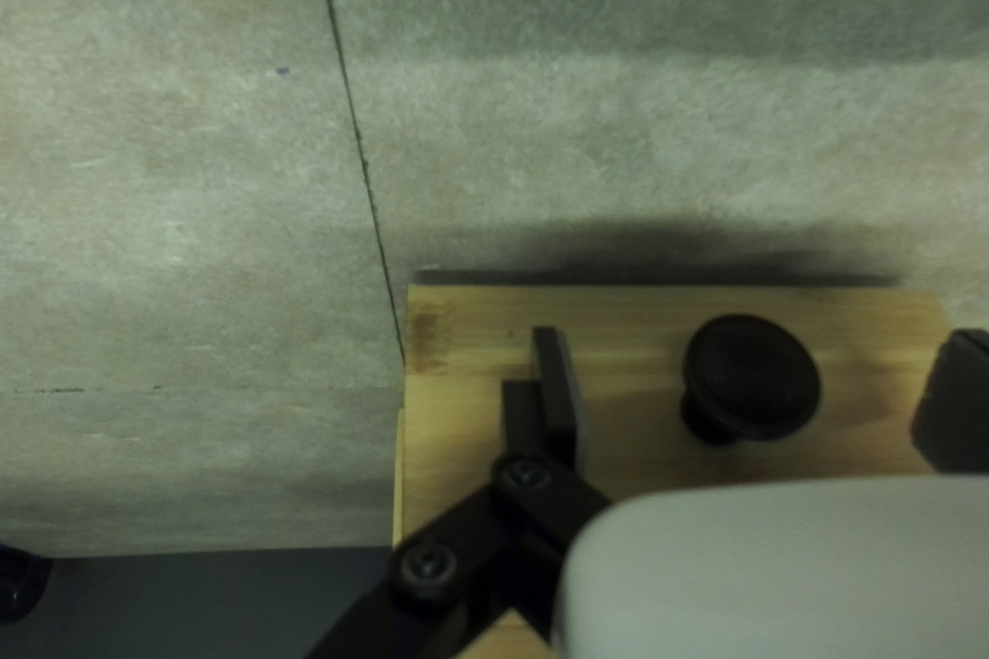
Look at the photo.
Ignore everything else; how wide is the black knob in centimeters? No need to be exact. ~3 cm
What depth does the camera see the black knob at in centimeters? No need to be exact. ~16 cm
